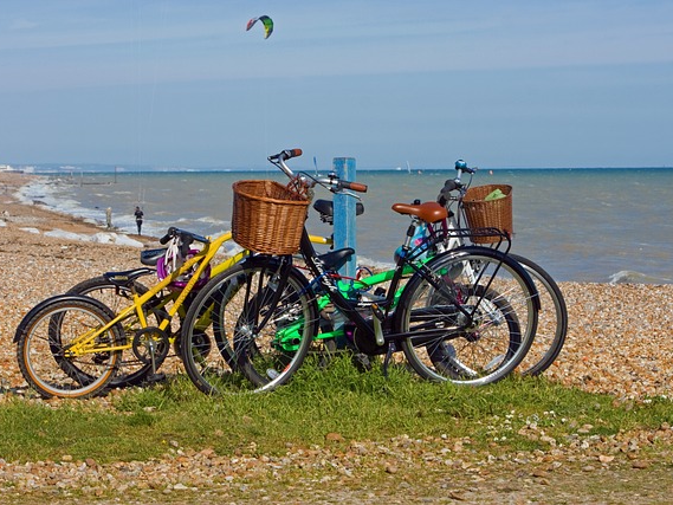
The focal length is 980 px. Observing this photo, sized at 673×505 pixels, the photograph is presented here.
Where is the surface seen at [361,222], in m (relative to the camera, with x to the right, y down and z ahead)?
(1.02, -1.22, 40.17)

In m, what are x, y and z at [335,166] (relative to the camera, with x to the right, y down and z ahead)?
(-0.01, -0.67, 7.57)

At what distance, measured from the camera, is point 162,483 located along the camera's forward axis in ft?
15.5

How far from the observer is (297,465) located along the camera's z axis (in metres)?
5.04

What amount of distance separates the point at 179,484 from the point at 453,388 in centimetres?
225

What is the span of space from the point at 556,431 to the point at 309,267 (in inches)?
73.7

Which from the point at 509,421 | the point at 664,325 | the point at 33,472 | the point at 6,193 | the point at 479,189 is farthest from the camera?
the point at 6,193

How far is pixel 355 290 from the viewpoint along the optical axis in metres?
6.55

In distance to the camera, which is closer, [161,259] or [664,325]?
[161,259]

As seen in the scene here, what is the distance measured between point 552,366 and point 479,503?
3.37 meters

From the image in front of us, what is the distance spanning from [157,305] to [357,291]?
134 centimetres

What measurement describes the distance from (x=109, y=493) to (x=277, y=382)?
189 centimetres

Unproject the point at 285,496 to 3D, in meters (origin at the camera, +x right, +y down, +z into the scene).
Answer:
(-0.24, 1.13, 4.54)

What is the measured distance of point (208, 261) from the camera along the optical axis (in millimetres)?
6368

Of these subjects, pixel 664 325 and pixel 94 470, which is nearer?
pixel 94 470

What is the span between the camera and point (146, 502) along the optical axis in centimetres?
445

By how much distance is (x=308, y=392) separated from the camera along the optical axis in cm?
624

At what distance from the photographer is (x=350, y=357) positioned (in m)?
6.51

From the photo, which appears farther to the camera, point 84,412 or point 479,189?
point 479,189

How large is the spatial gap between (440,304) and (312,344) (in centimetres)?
90

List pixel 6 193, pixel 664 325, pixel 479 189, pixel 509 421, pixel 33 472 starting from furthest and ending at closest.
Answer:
pixel 6 193
pixel 664 325
pixel 479 189
pixel 509 421
pixel 33 472

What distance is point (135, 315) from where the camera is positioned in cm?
651

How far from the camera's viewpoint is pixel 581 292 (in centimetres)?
1525
